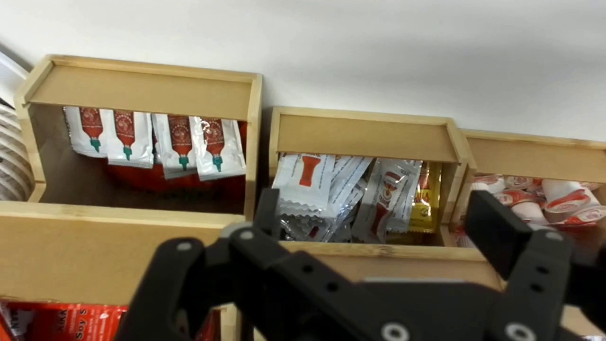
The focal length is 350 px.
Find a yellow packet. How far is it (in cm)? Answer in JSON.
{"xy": [423, 214], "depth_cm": 31.9}
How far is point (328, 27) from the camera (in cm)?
25.1
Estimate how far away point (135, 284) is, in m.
0.179
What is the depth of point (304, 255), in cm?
9.9
